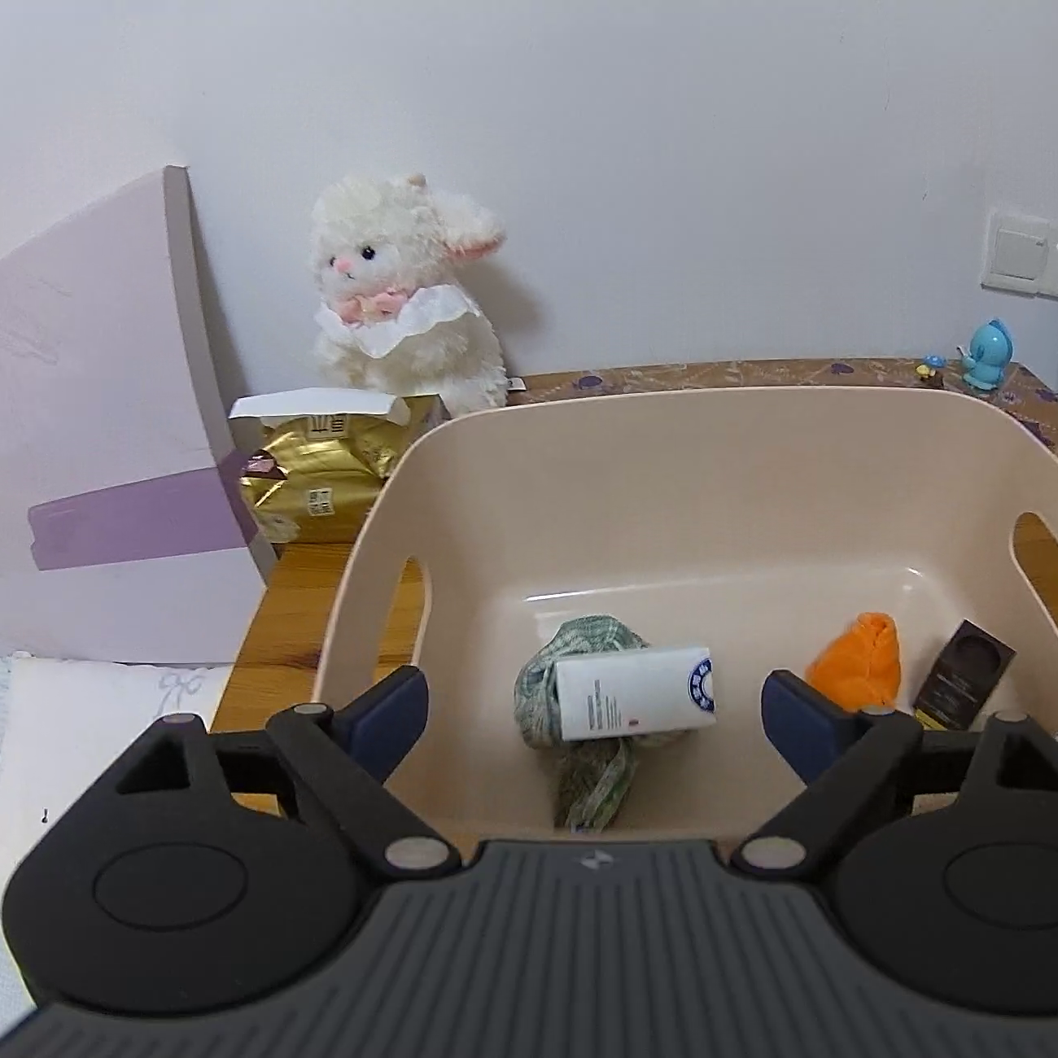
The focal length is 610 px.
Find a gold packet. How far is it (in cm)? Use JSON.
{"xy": [318, 473], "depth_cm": 36.8}
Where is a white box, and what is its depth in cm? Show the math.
Location: (634, 692)
Endpoints: (556, 700), (712, 685)
Size in the image = √((712 - 556)² + (700 - 685)²) = 157 px
Physical size ≈ 5.7 cm
Depth = focal length × physical size / size in the image = 610 × 5.7 / 157 = 22.1 cm
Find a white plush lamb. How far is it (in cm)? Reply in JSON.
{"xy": [400, 302], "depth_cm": 39.6}
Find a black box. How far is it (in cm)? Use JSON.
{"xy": [962, 676], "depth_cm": 22.0}
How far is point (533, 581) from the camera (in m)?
0.323
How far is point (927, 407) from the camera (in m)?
0.268
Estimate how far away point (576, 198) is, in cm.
45.6
